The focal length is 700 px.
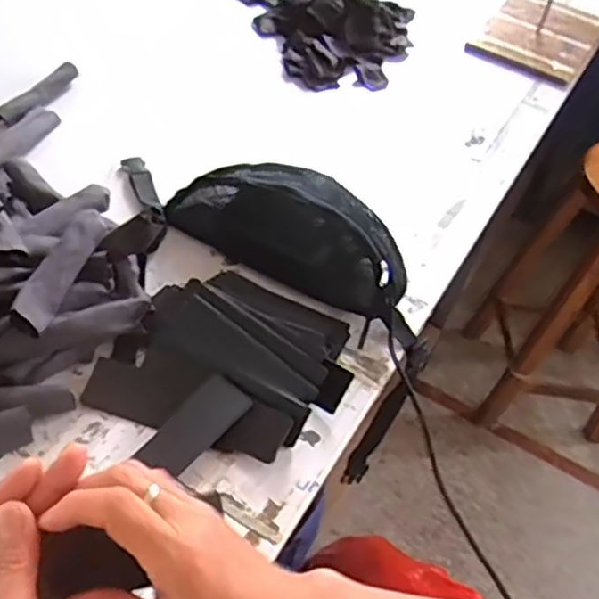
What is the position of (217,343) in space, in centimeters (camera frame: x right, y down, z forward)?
(-7.7, 4.1, 65.5)

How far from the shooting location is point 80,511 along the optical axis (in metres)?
0.330

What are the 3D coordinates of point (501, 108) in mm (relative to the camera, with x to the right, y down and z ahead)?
(310, -295, 1109)

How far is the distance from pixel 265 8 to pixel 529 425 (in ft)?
3.643

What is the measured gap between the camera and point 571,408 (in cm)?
168.0

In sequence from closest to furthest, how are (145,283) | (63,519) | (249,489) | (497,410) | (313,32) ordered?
(63,519), (249,489), (145,283), (313,32), (497,410)

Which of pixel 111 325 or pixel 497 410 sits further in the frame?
pixel 497 410

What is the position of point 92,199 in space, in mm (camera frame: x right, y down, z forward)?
(-219, -106, 726)

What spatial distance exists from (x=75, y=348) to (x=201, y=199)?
9.35 inches

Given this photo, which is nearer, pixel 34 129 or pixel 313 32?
pixel 34 129

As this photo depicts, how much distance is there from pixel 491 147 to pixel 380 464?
775mm

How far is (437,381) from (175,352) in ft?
3.708

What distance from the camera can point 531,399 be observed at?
166.4 centimetres

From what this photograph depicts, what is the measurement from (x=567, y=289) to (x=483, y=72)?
2.019 feet

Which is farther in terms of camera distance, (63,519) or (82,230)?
(82,230)

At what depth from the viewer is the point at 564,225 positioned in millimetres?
1441

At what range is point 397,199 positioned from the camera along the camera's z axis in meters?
1.040

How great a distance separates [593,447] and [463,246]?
3.199 ft

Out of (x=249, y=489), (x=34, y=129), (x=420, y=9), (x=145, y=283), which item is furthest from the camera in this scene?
(x=420, y=9)

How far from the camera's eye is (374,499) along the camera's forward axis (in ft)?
4.794

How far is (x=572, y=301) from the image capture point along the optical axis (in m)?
1.629

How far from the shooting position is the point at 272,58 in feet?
3.607

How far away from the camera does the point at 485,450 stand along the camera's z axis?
5.213 feet
